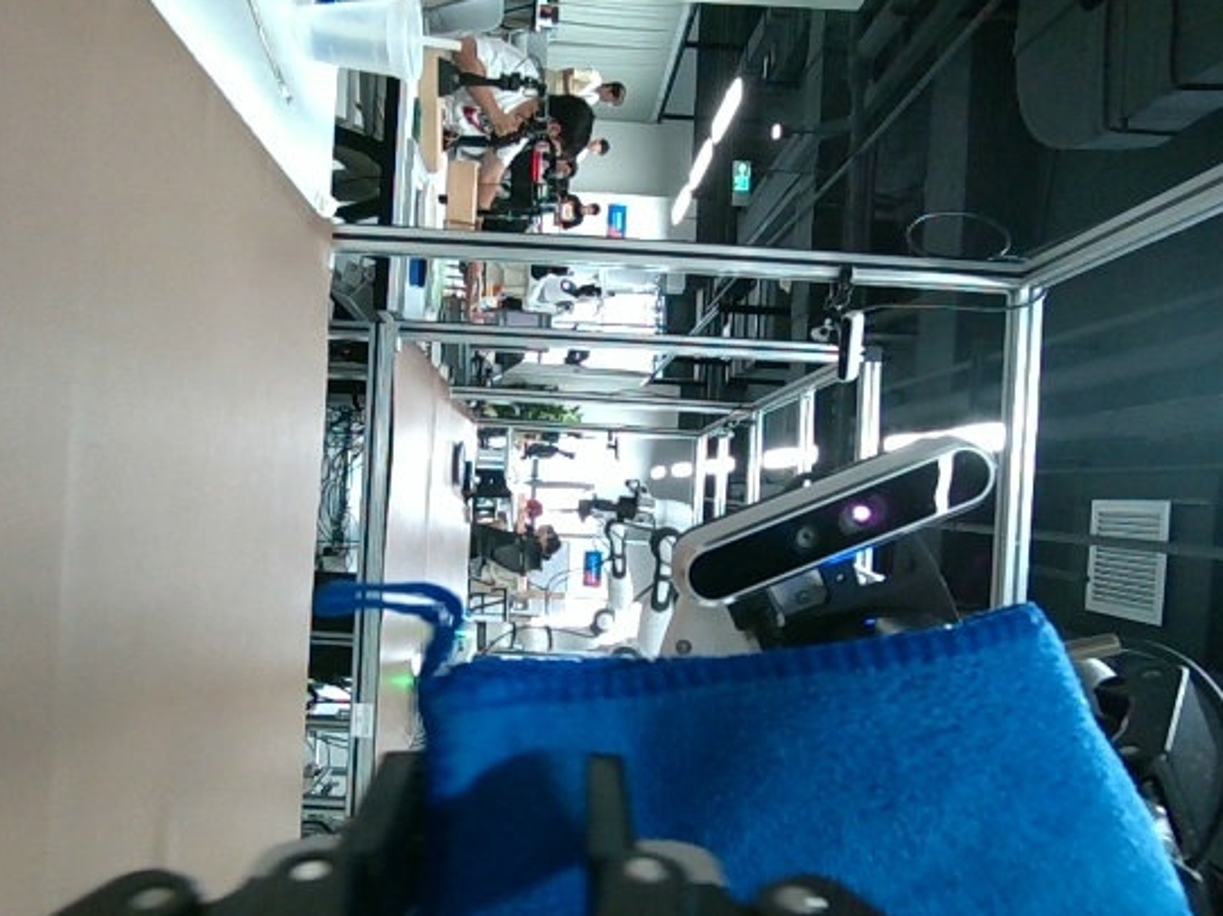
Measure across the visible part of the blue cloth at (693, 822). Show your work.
Real size ≈ 12.5 cm
Edge pixels: (432, 822), (1149, 822)
Apparent size = 1149 − 432 = 717 px
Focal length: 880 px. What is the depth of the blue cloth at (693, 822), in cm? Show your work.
Distance from the camera = focal length × real size ÷ apparent size = 880 × 12.5 ÷ 717 = 15.3 cm
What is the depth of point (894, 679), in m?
0.164
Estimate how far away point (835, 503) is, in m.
0.244
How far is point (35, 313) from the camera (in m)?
0.623
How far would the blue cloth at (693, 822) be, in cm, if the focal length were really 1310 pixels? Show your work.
Distance from the camera = focal length × real size ÷ apparent size = 1310 × 12.5 ÷ 717 = 22.8 cm
